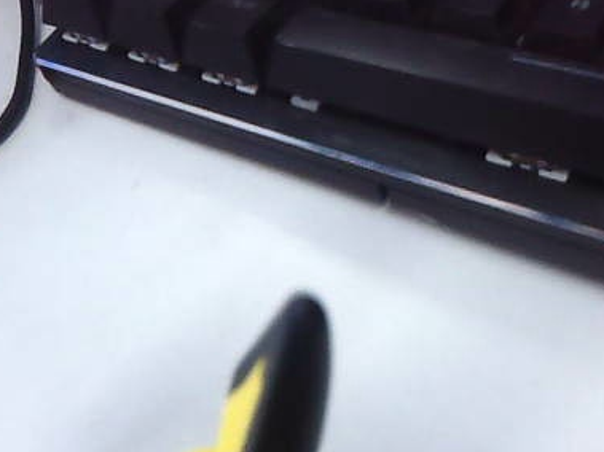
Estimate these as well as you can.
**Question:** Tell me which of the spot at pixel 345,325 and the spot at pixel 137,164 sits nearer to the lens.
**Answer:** The spot at pixel 345,325.

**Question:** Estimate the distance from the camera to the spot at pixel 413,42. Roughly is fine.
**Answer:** 15 cm.

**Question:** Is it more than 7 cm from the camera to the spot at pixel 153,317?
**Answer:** Yes.

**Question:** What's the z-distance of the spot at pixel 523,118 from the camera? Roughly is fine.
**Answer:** 13 cm.

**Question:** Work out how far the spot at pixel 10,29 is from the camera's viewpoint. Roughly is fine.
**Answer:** 23 cm.

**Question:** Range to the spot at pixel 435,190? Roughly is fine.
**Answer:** 14 cm.

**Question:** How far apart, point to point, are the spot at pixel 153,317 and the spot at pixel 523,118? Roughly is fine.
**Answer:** 8 cm.

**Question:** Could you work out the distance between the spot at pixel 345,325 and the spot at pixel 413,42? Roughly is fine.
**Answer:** 6 cm.

